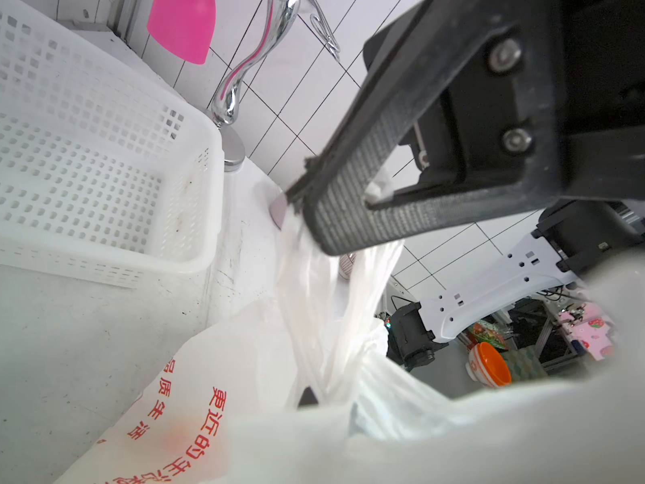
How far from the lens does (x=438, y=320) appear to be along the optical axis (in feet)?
1.352

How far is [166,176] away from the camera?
0.406 metres

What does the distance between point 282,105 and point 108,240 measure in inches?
17.04

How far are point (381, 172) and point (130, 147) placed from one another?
43.3cm

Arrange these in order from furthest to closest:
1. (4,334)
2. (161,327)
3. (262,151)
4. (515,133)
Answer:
(262,151) > (161,327) > (4,334) > (515,133)

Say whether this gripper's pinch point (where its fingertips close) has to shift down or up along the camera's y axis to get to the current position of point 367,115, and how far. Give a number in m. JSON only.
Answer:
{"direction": "up", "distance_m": 0.079}

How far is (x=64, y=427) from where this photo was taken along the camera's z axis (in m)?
0.212

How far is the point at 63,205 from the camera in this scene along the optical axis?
0.295 m

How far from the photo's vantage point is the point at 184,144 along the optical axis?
397mm

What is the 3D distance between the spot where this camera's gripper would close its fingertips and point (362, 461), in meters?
0.033

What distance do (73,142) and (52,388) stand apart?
0.916 feet

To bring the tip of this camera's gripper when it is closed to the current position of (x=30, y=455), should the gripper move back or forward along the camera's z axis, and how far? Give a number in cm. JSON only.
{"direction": "forward", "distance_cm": 9.8}

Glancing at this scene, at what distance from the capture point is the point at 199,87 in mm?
586

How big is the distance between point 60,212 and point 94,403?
19.1cm

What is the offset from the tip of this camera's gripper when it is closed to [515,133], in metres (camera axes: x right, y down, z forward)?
(0.055, -0.079, -0.018)

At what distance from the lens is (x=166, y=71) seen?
0.579 m

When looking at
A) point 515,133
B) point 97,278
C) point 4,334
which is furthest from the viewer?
point 97,278

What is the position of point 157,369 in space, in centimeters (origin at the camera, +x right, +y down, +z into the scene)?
(-17.0, 12.3, 27.5)

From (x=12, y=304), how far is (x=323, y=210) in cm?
31.6

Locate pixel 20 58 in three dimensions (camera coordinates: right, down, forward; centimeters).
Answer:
(-33.4, -18.9, 29.6)

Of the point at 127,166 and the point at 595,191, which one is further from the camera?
the point at 127,166

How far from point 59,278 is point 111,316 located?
5.6 cm

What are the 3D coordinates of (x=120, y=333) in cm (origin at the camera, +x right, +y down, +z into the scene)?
(-20.4, 8.7, 26.9)

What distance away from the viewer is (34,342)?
225 millimetres

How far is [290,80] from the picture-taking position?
0.567 m

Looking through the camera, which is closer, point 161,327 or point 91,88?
point 161,327

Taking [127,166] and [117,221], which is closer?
[117,221]
